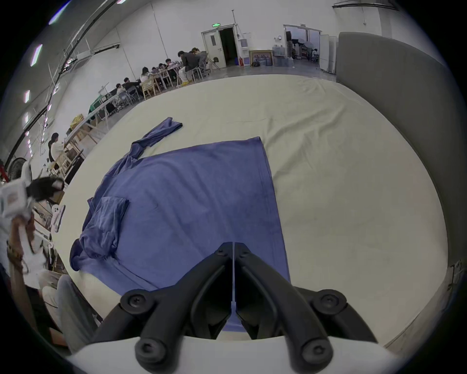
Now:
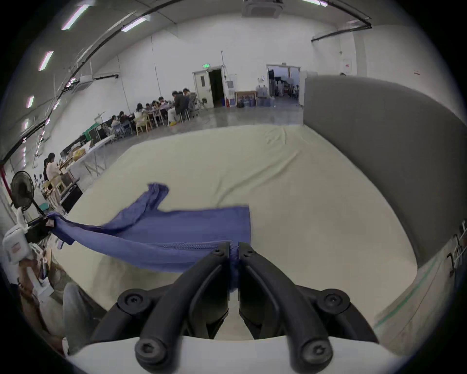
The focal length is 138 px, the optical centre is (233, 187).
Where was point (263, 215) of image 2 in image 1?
[331, 173]
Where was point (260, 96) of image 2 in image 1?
[277, 55]
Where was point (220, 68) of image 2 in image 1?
[232, 26]
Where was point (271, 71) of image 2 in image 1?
[288, 32]
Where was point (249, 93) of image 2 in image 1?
[265, 52]
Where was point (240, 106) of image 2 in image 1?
[256, 65]
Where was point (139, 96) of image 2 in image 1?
[144, 61]
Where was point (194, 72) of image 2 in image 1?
[203, 32]
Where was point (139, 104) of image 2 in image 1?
[145, 68]
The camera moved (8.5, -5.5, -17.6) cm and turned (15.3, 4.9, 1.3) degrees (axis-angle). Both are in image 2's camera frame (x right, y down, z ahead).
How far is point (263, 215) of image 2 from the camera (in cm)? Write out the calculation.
Match in image 1: (331, 173)
Lens distortion: too large to triangulate
Depth: about 43.0 cm
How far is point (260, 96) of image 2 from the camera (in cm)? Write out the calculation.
Match in image 1: (277, 55)
Lens distortion: too large to triangulate
Depth: about 534.0 cm
